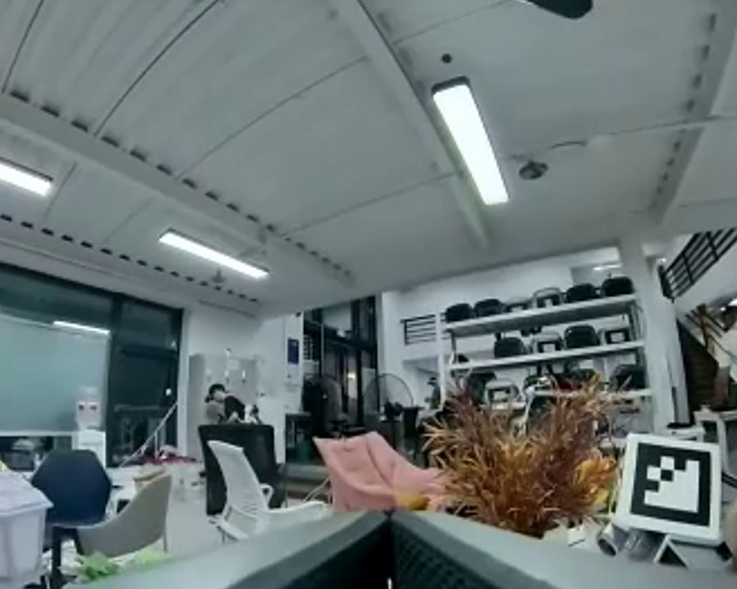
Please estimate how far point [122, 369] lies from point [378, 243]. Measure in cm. The distance is about 352.8 centimetres.
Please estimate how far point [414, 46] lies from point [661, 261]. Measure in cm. The distance is about 795.4 centimetres.
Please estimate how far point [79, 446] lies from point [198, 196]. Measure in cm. The distance is about 274.6 centimetres.
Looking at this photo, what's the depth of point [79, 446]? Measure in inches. It's roughly 102.9 inches from the lens.
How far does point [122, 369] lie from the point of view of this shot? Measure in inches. The depth is 144.3 inches.
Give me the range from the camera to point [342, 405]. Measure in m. It's about 5.291 metres away.
